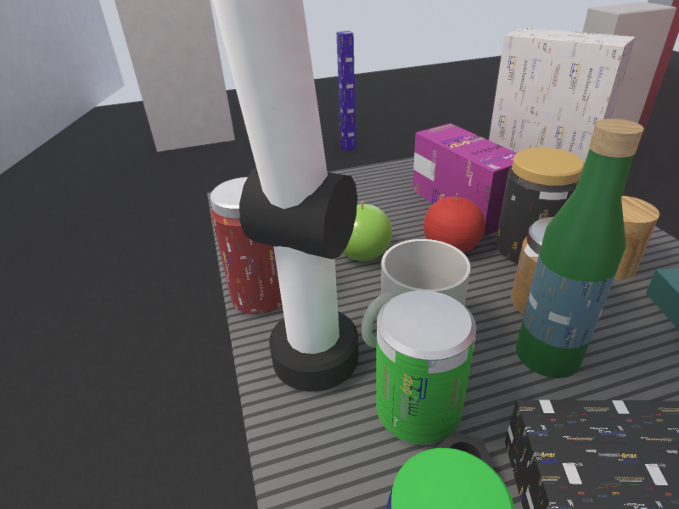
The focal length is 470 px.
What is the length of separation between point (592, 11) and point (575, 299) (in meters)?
1.742

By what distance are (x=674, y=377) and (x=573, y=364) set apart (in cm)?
9.6

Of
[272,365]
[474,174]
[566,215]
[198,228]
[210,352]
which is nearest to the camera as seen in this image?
[566,215]

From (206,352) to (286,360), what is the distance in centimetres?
138.7

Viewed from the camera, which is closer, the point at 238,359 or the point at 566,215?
the point at 566,215

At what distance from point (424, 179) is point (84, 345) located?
158.5 cm

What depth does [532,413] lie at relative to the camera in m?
0.346

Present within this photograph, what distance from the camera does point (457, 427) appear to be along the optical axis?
39.4 centimetres

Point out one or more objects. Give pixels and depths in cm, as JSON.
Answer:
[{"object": "bottle", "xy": [579, 257], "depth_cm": 36.3}, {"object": "jar", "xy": [535, 193], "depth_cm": 52.0}, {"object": "box", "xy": [462, 170], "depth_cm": 62.9}, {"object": "can", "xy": [423, 365], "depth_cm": 33.0}]

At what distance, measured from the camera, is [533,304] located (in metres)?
0.419

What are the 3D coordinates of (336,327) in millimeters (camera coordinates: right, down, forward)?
(-3, 67, 433)

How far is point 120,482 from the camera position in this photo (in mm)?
1326

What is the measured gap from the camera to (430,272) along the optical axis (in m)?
0.496

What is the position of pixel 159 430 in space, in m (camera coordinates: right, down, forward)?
(-0.555, 0.545, 1.458)

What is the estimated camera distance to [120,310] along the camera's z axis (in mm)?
1927

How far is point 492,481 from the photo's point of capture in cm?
24.6

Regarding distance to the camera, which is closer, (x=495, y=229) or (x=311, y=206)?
(x=311, y=206)

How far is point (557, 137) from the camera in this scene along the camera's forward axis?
66.0cm
